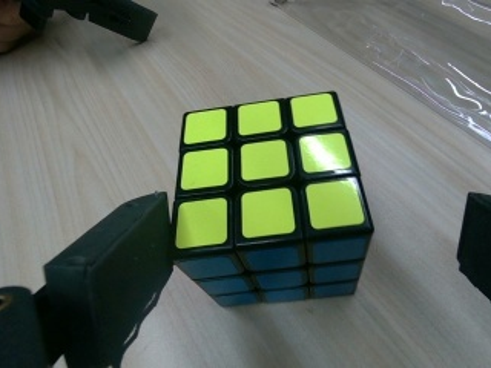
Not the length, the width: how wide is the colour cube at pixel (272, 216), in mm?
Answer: 49 millimetres
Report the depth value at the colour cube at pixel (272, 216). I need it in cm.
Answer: 8.1 centimetres
